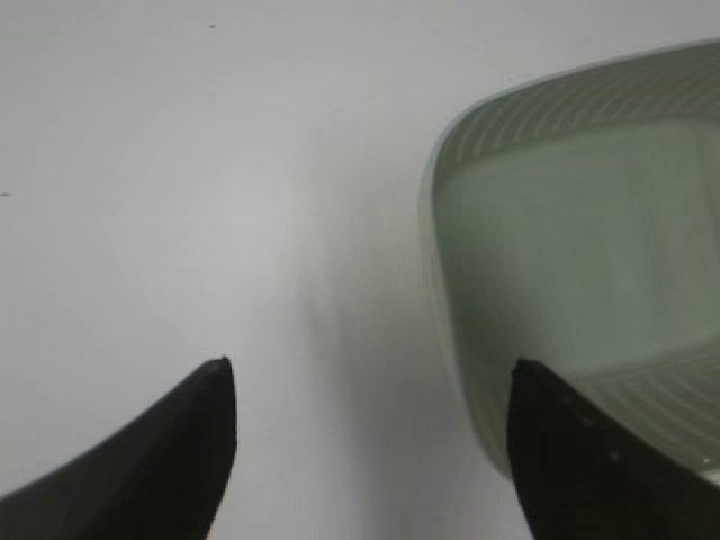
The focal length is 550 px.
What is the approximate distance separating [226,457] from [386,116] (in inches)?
8.48

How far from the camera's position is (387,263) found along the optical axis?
0.948 ft

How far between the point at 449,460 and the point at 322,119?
0.621 feet

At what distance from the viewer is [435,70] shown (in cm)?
29.3

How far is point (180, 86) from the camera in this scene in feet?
0.950

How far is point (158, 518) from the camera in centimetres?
8.1

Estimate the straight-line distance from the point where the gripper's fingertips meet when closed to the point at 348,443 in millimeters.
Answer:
178

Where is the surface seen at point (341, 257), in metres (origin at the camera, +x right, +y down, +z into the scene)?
(-0.012, 0.001, 0.288)

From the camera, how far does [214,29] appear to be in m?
0.291

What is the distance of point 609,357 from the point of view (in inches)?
11.39

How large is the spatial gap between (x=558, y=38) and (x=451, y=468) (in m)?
0.232

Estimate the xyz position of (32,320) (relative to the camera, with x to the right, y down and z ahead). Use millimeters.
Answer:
(-169, 33, 284)

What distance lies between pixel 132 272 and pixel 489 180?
192mm

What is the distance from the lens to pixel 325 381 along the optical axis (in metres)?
0.286

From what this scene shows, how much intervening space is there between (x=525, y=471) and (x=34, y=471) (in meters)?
0.272

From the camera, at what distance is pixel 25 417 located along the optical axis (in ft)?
0.928

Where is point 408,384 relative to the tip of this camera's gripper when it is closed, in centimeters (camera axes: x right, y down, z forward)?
(2.1, 3.5, 16.7)

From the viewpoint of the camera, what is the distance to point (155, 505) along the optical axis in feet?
0.261

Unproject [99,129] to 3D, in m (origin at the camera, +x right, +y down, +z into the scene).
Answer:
(-0.136, -0.064, 0.288)

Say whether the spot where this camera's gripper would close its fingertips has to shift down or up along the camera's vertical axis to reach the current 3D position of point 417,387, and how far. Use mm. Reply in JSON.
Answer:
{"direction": "down", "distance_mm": 37}

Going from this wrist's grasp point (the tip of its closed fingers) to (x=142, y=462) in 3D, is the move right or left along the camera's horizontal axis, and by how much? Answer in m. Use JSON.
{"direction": "left", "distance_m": 0.033}
